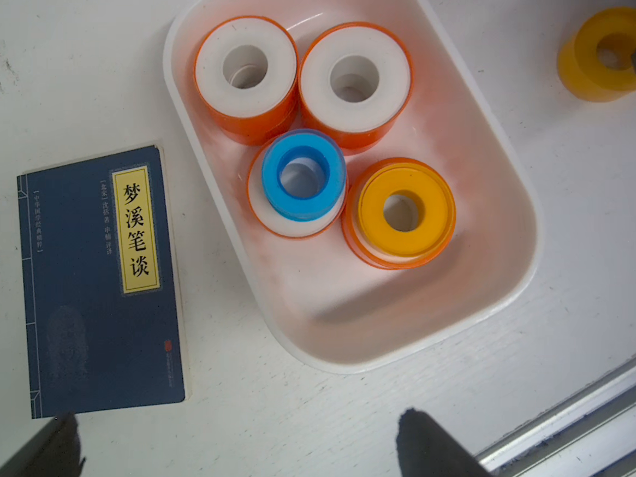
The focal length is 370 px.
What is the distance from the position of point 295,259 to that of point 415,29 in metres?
0.16

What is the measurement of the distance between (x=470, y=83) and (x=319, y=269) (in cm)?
14.4

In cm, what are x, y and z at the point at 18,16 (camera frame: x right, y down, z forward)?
(-27.6, -19.3, 28.6)

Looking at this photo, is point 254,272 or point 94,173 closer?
point 254,272

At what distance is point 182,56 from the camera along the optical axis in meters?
0.23

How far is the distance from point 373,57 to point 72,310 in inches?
10.93

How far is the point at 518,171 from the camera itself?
0.731 feet

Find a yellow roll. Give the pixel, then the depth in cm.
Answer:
(404, 210), 27.1 cm

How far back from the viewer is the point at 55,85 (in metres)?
0.28

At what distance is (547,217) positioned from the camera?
28.9cm

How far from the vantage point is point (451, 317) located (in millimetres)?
227

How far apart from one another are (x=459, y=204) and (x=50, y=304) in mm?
318

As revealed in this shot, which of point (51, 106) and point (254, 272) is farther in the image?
point (51, 106)

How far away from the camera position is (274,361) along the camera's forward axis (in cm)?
27.3

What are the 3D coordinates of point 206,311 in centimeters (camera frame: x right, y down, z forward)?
(-8.7, 5.2, 27.3)

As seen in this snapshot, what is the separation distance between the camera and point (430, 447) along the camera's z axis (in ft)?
0.29

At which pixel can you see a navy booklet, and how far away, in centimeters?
(99, 286), 26.1 centimeters

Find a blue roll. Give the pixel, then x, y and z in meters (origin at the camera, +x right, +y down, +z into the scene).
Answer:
(302, 175), at (-0.013, -0.041, 0.256)

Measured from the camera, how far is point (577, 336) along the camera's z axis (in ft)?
0.93

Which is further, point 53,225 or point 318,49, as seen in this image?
point 53,225

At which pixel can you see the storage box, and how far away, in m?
[355,319], 0.274 m
